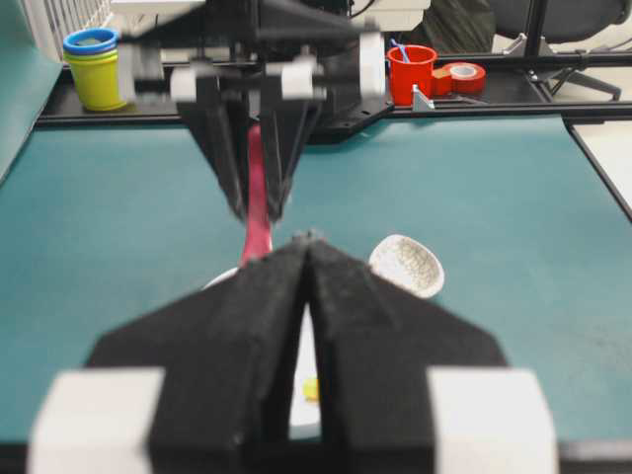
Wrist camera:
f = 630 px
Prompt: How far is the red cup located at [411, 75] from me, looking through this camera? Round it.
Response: Roughly 85 cm.

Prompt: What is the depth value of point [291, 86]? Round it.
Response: It's about 31 cm away.

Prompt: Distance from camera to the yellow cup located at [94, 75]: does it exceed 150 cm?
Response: no

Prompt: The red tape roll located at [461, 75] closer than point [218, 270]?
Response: no

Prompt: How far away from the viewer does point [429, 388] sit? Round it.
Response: It's 6 cm away.

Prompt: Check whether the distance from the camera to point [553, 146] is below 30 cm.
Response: no

